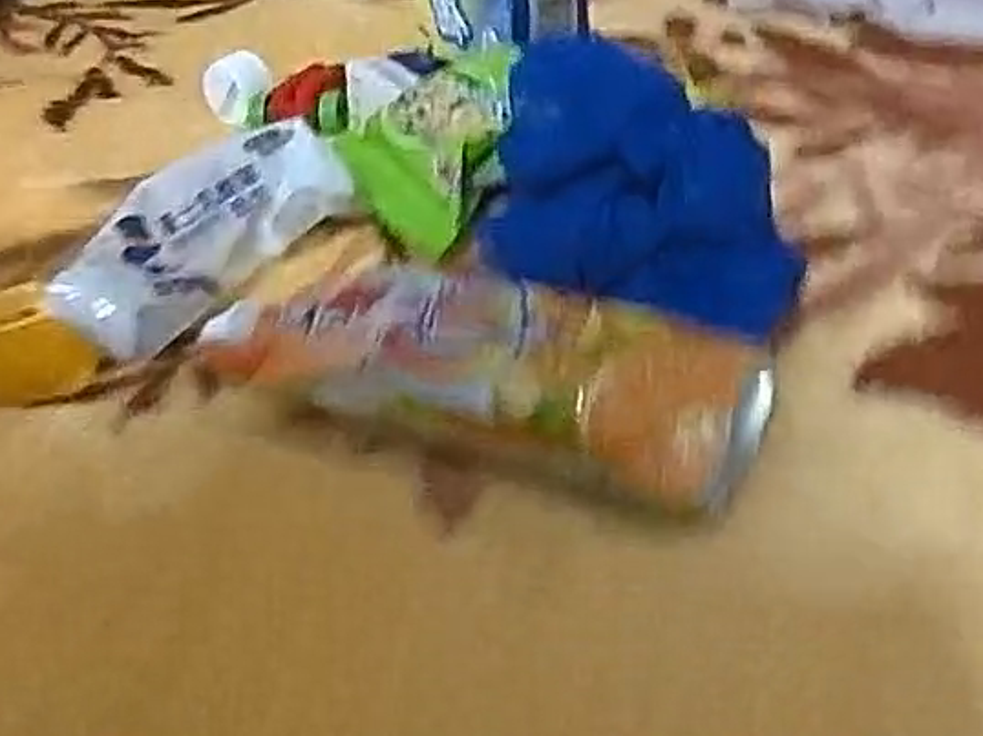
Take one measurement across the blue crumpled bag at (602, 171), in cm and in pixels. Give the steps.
Real size ≈ 8.0 cm
Endpoints: (500, 144), (774, 217)
Size in the image = √((774 − 500)² + (217 − 144)²) = 284 px
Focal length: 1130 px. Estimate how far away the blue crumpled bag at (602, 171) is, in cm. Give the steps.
Distance = focal length × real size / size in the image = 1130 × 8.0 / 284 = 31.8 cm
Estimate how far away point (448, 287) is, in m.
0.30
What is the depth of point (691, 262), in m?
0.29
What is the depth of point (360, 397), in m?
0.28
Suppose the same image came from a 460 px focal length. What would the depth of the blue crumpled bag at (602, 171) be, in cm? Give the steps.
Distance = focal length × real size / size in the image = 460 × 8.0 / 284 = 13.0 cm
